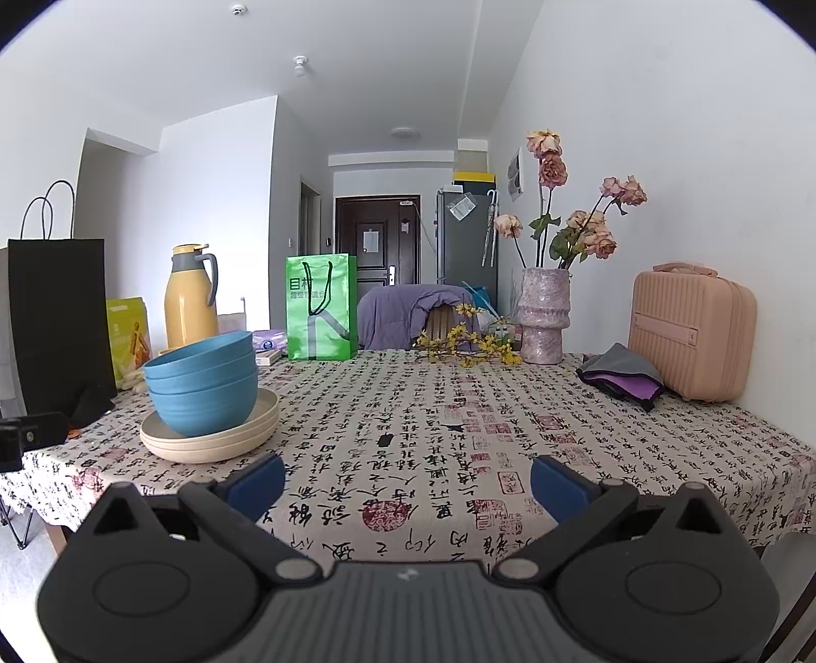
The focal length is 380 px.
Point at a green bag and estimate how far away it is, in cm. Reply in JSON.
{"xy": [321, 284], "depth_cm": 95.8}
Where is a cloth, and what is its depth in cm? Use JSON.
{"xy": [392, 314], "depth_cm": 164.9}
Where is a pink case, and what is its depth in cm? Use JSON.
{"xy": [692, 325], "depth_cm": 55.6}
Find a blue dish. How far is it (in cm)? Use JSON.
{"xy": [217, 351], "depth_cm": 37.7}
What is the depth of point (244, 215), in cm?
298.7
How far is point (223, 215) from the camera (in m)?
2.986
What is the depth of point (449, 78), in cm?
254.3
